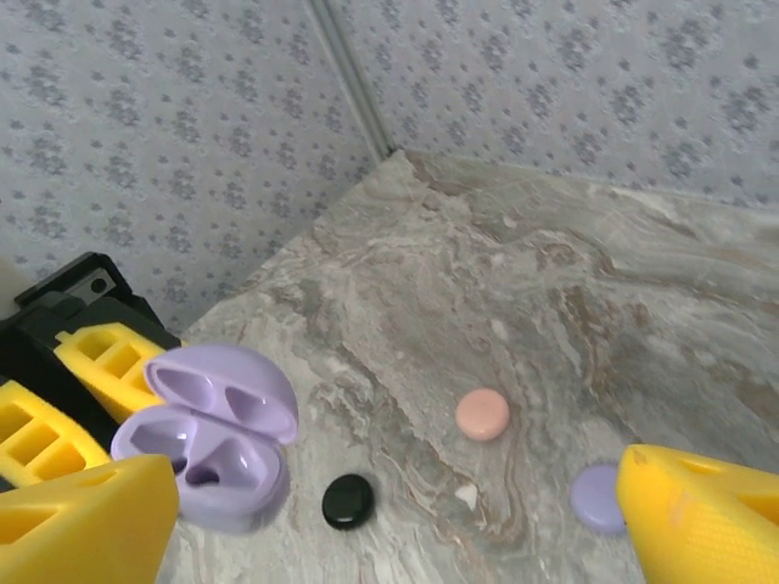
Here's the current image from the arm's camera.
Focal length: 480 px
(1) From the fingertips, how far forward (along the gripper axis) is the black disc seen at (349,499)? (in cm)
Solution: around 23.4 cm
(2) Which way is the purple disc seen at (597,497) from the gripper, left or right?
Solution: right
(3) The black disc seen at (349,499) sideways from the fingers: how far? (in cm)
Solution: 3.7 cm to the left
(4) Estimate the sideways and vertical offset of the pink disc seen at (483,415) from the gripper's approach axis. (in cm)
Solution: 8.3 cm to the right and 21.1 cm down
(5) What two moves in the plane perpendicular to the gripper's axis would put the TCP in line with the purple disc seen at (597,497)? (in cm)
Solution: 15.1 cm to the right and 21.1 cm down
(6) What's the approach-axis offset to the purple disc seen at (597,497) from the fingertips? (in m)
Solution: around 0.179 m
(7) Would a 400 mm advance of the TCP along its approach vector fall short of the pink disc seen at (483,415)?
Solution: nope
